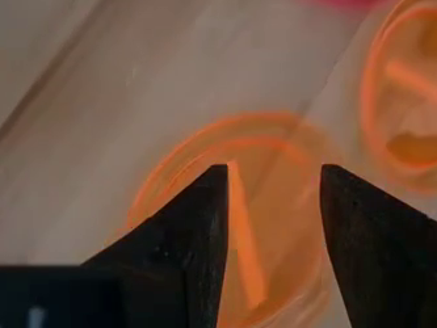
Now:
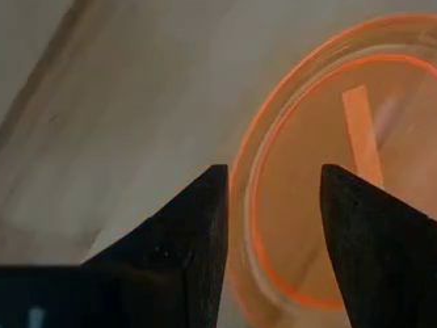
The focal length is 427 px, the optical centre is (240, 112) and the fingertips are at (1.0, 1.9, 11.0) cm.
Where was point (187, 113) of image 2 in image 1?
[102, 173]
